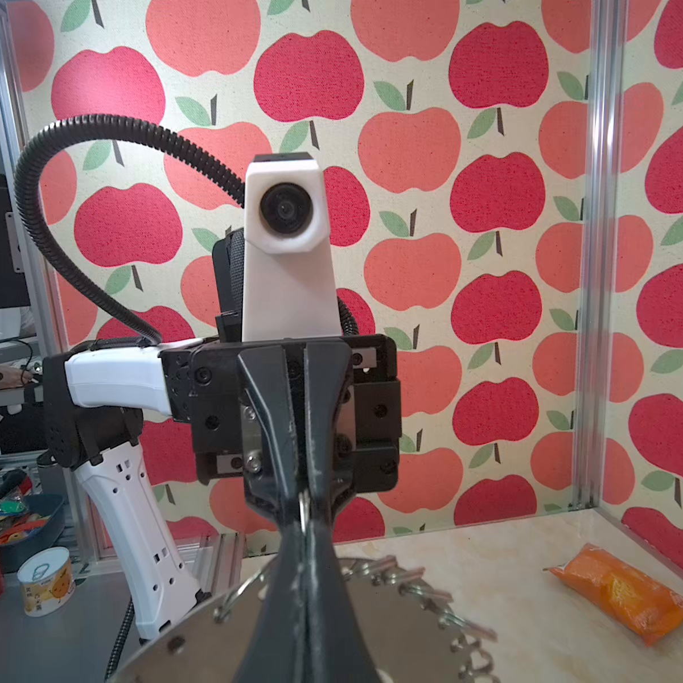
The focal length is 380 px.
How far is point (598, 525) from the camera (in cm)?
72.0
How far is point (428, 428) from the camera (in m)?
0.780
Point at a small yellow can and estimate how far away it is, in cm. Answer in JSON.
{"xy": [45, 577], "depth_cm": 63.4}
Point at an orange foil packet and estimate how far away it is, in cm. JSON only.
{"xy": [626, 593], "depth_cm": 53.2}
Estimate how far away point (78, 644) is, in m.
0.578
